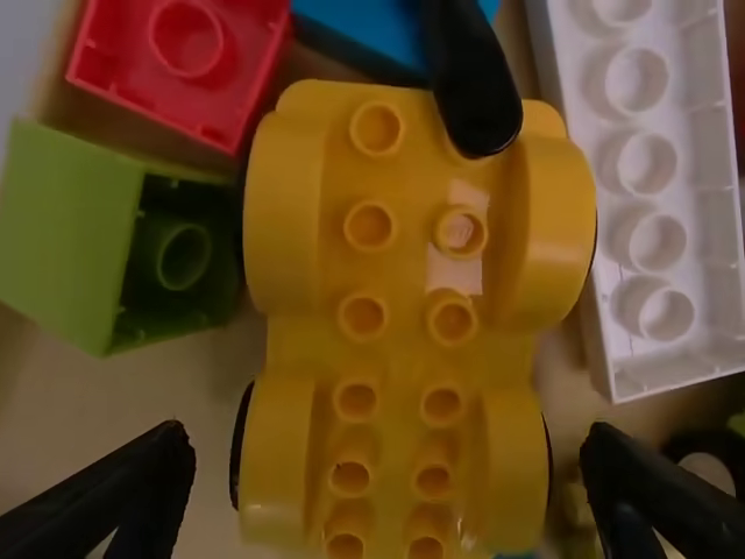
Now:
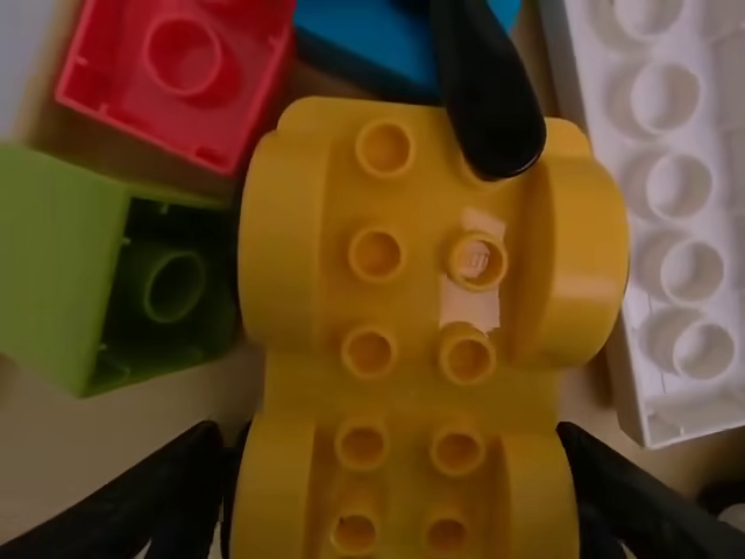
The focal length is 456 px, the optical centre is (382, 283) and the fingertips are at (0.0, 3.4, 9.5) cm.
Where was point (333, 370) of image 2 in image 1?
[330, 333]
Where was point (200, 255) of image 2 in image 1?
[207, 228]
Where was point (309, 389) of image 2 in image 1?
[307, 350]
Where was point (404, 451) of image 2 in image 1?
[395, 405]
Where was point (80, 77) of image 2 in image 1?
[90, 59]
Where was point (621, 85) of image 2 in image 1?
[596, 69]
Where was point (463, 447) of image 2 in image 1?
[448, 402]
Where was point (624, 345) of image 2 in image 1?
[595, 310]
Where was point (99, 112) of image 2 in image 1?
[109, 92]
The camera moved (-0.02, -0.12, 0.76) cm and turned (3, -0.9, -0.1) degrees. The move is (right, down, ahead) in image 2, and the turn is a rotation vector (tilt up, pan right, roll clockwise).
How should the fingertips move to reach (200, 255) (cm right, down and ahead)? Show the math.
Same point in image 1: (207, 228)
Lens distortion: small
Without the rotation = (207, 228) rotated by (-3, 0.9, 0.1) degrees = (216, 252)
Disparity in x = 216 - 200 = 16 px
Pixels from centre = 216 - 382 = -166 px
Depth = (focal length * move right - pixels from centre * move ahead) / disparity = (456 * (-0.02) - (-166) * 0.76) / 16 = (-9.12 - (-126.16)) / 16 = 117.04 / 16 = 7.3 cm
Right of the camera = (x - centre x) * depth / focal length = (200 - 382) * 7.3 / 456 = -2.9 cm
Down from the camera = (y - centre y) * depth / focal length = (255 - 283) * 7.3 / 456 = -0.4 cm
Offset = (right, down, depth) - fingertips = (-2.9, -0.4, 7.3) - (0.0, 3.4, 9.5) = (-2.9, -3.8, -2.2) cm
Is that point where the fingertips would close? no
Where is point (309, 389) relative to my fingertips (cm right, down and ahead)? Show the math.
Same point in image 1: (307, 350)
Lens distortion: small
Without the rotation = (307, 350) rotated by (-3, 0.9, 0.1) degrees = (314, 374)
Disparity in y = 374 - 389 = -15 px
Pixels from centre = 374 - 283 = 91 px
Depth = (focal length * move down - pixels from centre * move ahead) / disparity = (456 * (-0.12) - 91 * 0.76) / (-15) = (-54.72 - 69.16) / (-15) = -123.88 / (-15) = 8.3 cm
Right of the camera = (x - centre x) * depth / focal length = (309 - 382) * 8.3 / 456 = -1.3 cm
Down from the camera = (y - centre y) * depth / focal length = (389 - 283) * 8.3 / 456 = 1.9 cm
Offset = (right, down, depth) - fingertips = (-1.3, 1.9, 8.3) - (0.0, 3.4, 9.5) = (-1.3, -1.5, -1.2) cm
Is that point where the fingertips would close? no
